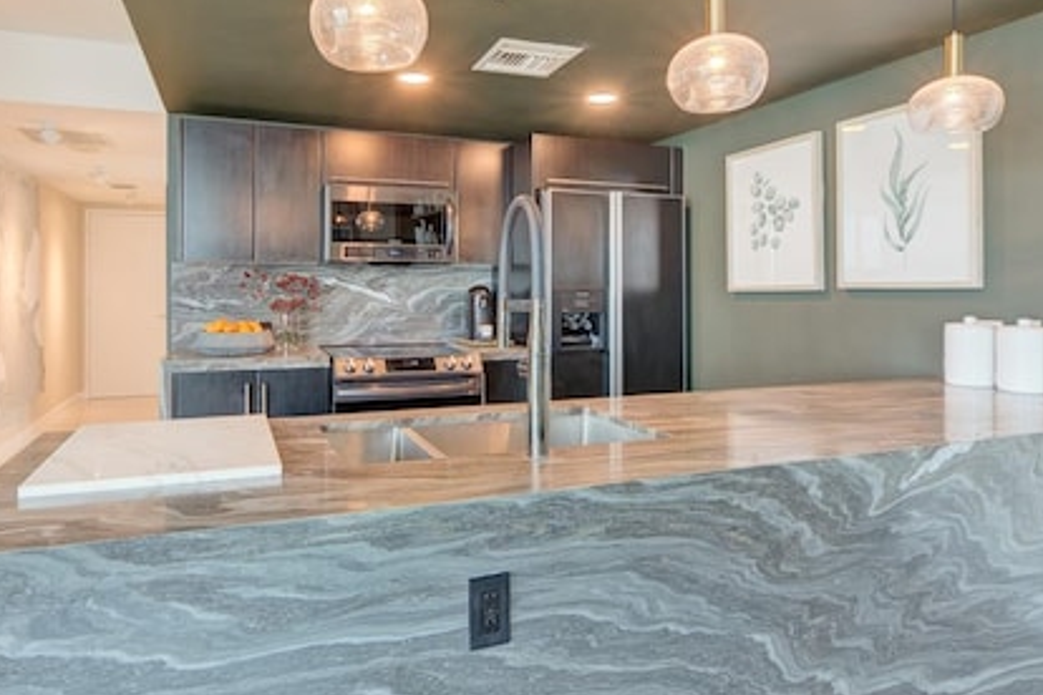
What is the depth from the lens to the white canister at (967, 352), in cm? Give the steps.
Opposite edges: (971, 315), (971, 388)
Actual size across the view: about 24.8 cm
Apparent size = 388 - 315 = 73 px
Focal length: about 670 px
Distance = focal length * actual size / apparent size = 670 * 24.8 / 73 = 227.6 cm
